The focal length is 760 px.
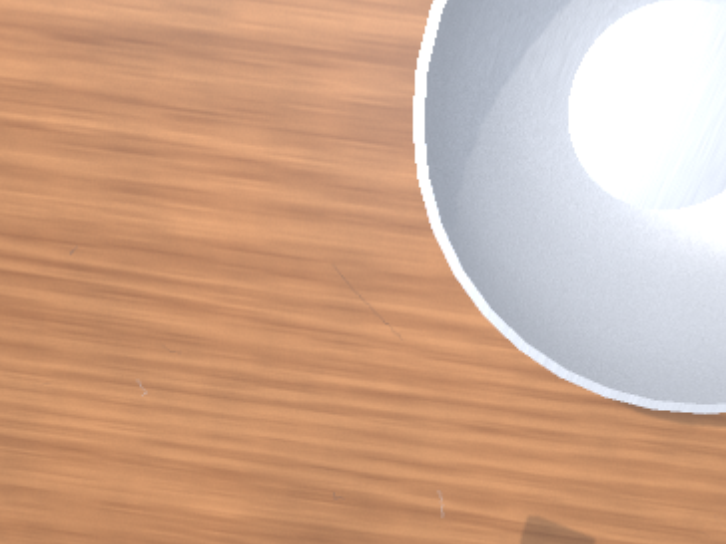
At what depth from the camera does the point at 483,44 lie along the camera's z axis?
23.5cm

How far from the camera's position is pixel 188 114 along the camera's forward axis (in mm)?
276

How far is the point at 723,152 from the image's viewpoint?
0.258m

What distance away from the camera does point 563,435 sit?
0.964 ft

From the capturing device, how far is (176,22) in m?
0.268

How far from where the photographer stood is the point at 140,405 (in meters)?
0.307

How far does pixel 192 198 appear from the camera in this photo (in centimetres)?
28.3

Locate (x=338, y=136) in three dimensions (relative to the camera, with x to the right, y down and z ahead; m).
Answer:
(-0.009, -0.048, 0.273)

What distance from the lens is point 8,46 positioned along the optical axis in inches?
10.85

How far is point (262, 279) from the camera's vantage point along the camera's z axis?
289mm
